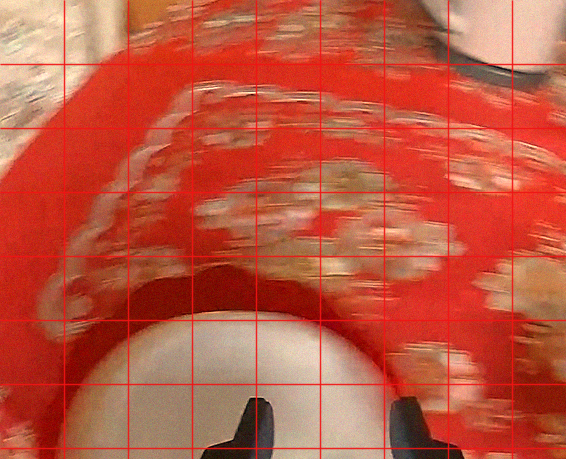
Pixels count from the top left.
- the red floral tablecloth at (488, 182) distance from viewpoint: 29.3cm
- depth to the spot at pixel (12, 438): 22.0cm
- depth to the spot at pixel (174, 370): 17.1cm
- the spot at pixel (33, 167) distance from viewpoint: 37.3cm
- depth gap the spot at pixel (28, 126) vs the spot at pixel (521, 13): 35.9cm
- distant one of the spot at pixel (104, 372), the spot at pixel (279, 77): the spot at pixel (279, 77)
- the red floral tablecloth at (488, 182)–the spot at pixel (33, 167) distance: 41.7cm
